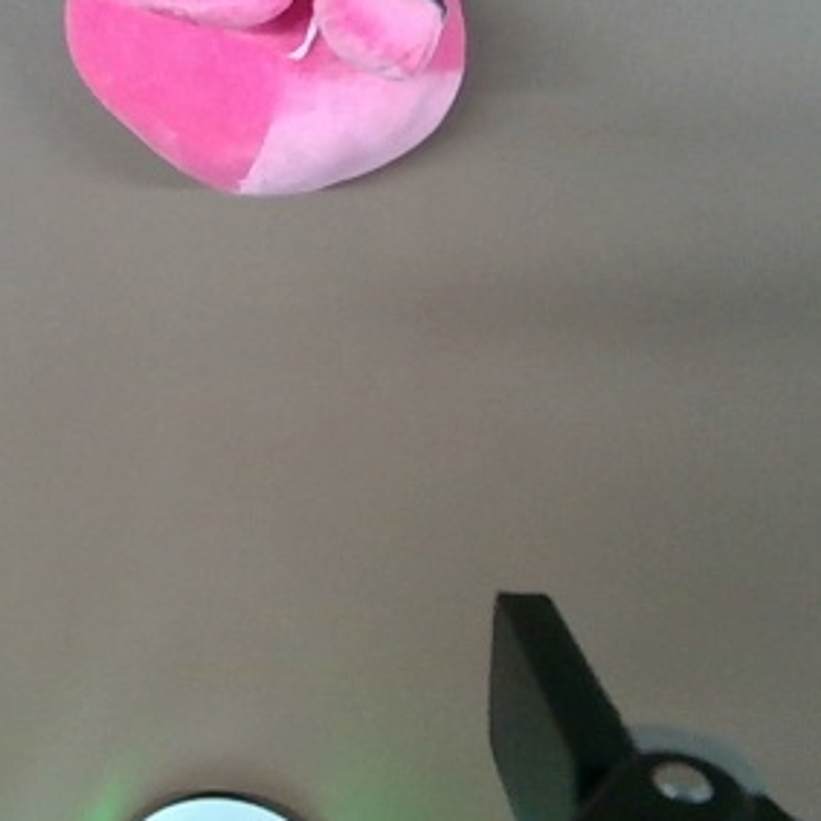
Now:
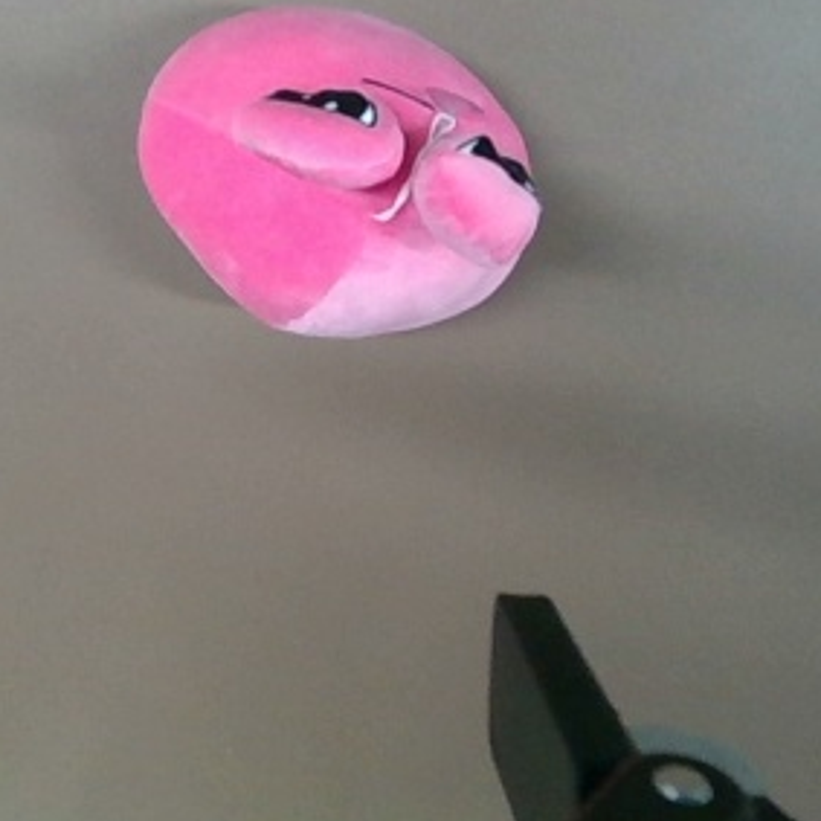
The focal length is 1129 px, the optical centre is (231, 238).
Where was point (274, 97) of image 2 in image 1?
out of view
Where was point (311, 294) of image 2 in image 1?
[249, 148]
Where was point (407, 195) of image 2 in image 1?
[315, 28]
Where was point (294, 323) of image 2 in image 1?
[244, 184]
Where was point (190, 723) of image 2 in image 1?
[239, 600]
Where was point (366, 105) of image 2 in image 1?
out of view
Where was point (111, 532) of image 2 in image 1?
[127, 429]
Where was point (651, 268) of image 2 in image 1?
[605, 72]
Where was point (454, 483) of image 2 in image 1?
[448, 322]
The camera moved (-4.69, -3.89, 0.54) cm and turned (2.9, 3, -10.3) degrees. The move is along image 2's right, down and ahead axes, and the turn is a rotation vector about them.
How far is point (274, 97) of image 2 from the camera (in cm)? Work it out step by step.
In image 1: out of view, so can't triangulate
Depth by eye ≈ 42.8 cm
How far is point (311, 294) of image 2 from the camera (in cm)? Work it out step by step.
In image 1: (249, 148)
Lens distortion: small
Corrected for the turn = (249, 148) rotated by (-2.9, -3, 10.3) degrees = (201, 204)
Parallax in x = 201 − 311 = -110 px
Pixels from centre = 201 − 231 = -30 px
Depth = (focal length × move right − pixels from centre × move ahead) / parallax = (1129 × (-4.69) − (-30) × 0.54) / (-110) = (-5295.01 − (-16.2)) / (-110) = -5278.81 / (-110) = 48.0 cm
